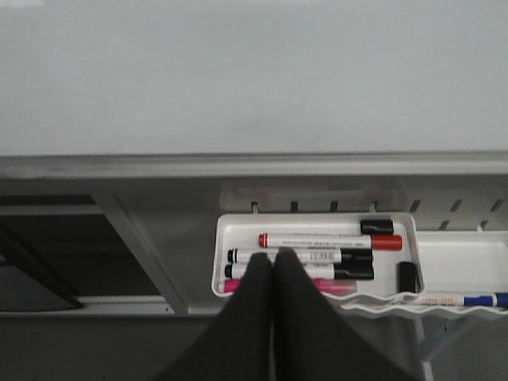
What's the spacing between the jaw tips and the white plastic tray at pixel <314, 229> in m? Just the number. 0.310
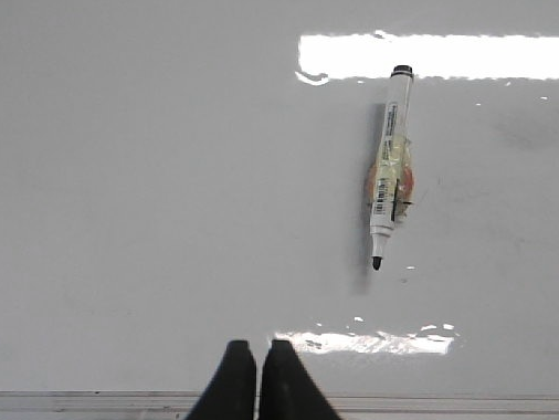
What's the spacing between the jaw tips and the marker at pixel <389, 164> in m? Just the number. 0.246
